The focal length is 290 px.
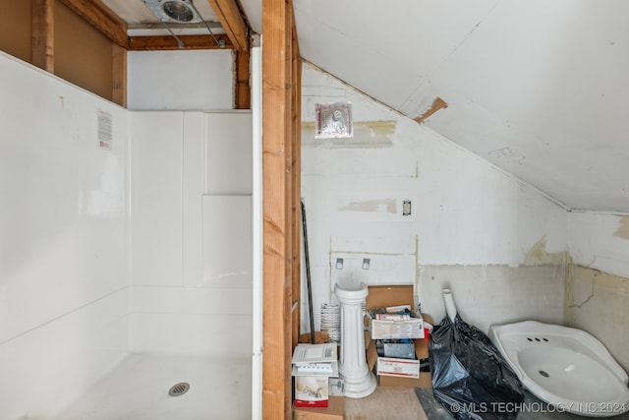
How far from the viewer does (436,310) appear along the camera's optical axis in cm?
214

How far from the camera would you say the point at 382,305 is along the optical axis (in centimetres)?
212

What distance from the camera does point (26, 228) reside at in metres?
1.37

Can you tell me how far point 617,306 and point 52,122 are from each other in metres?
3.40

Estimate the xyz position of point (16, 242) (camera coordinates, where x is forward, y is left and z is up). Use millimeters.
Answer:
(1330, 1379, -150)

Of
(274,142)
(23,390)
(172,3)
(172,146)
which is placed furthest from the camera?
(172,146)

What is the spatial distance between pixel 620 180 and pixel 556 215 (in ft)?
2.43

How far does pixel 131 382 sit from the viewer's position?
5.81 ft

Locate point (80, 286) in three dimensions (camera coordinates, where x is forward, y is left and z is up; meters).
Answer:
(1.65, 1.35, -0.44)

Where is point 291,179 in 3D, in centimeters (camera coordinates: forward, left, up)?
(160, 13, 17)

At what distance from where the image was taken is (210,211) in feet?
6.73

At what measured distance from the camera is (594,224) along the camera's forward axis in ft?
6.34

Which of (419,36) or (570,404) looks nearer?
(419,36)

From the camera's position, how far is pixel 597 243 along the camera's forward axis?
192 centimetres

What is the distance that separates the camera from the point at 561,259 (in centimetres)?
214

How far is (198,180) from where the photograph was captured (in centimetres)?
206

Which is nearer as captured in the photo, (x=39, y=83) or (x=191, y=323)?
(x=39, y=83)

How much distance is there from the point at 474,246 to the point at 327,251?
3.57ft

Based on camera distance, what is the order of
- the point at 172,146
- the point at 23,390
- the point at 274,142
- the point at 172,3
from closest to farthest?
the point at 274,142 → the point at 23,390 → the point at 172,3 → the point at 172,146

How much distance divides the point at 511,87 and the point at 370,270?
1.40m

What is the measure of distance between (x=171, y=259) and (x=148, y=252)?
0.17 meters

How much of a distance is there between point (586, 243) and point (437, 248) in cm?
98

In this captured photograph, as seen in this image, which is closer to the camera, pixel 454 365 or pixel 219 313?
pixel 454 365
